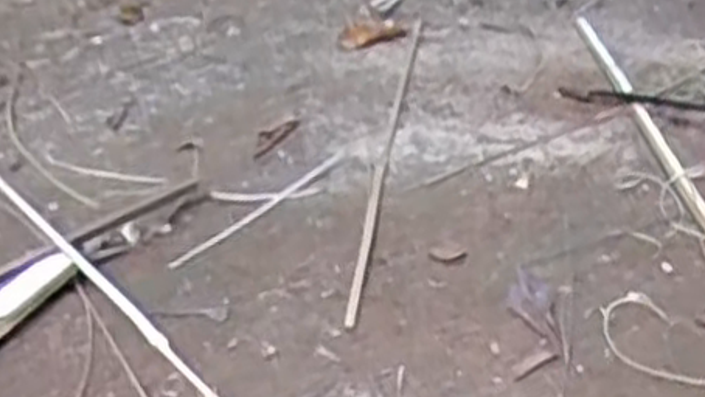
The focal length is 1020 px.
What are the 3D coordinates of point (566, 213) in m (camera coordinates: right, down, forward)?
(0.259, 0.018, 1.229)

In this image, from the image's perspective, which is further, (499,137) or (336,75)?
(336,75)

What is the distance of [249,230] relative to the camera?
1.292 meters

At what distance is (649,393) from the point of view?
0.942m

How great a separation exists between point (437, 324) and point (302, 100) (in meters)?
0.653

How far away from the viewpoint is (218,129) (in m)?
1.597

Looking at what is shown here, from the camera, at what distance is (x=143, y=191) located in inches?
54.93

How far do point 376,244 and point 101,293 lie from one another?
32.4 centimetres

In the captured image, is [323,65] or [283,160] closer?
[283,160]

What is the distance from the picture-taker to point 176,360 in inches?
41.98

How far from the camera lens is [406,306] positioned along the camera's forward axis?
1.115 metres

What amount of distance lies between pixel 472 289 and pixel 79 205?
0.584 m

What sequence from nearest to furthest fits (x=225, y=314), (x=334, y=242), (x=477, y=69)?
(x=225, y=314) → (x=334, y=242) → (x=477, y=69)

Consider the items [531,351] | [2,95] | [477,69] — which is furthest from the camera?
[2,95]

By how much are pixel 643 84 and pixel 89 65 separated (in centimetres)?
108.5

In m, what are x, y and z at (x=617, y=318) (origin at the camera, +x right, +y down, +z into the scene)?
(0.271, 0.123, 1.038)

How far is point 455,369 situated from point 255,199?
44.4 centimetres

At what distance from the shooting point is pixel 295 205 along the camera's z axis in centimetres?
133.8

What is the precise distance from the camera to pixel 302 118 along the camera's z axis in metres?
1.575

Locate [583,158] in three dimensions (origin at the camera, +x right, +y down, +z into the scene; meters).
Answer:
(0.308, -0.053, 1.350)

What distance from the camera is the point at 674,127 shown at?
1.378m

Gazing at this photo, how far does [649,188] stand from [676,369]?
333mm
